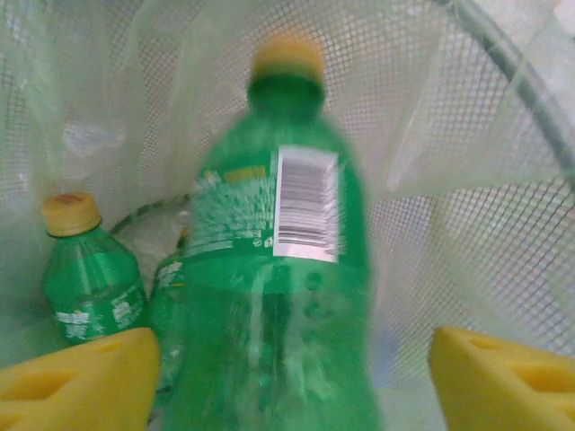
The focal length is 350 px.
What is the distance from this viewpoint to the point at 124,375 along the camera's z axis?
7.7cm

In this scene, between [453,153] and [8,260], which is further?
[8,260]

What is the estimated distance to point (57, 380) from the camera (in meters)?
0.071

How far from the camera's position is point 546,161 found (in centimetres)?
12.7

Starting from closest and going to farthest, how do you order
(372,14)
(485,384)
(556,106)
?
(485,384), (556,106), (372,14)

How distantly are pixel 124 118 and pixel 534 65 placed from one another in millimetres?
199

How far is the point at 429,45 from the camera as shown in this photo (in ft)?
0.465

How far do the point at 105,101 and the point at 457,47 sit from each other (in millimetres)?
172

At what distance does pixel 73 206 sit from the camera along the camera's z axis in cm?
20.7

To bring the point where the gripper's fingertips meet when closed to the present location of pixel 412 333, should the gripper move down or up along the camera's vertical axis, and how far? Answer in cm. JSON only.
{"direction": "down", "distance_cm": 3.4}

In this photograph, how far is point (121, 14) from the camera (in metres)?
0.153

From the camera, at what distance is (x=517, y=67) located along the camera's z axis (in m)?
0.129

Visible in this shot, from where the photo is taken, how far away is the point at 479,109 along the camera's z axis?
13.9cm

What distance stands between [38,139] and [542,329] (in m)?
0.244

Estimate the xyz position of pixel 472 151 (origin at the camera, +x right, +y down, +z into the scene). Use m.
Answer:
(0.076, -0.026, 0.146)

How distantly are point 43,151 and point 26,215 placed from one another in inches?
1.52

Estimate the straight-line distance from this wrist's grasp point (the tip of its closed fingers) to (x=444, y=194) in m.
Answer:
0.110

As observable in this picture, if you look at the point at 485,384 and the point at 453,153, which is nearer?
the point at 485,384

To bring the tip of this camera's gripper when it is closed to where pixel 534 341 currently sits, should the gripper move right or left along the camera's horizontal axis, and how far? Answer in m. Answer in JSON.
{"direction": "right", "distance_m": 0.096}

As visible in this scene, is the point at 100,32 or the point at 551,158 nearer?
the point at 551,158

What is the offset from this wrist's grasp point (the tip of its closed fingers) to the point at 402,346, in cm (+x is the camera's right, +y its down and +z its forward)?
(6.7, 4.4, 11.7)

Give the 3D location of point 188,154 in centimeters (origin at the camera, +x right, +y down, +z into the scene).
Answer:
(-7.3, -4.4, 25.6)

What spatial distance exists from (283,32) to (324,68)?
0.026 meters

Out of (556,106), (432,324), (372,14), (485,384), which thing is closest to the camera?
(485,384)

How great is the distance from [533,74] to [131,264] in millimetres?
231

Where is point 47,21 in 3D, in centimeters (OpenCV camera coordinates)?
(-9.7, -7.8, 14.0)

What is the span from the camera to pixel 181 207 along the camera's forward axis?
0.344 metres
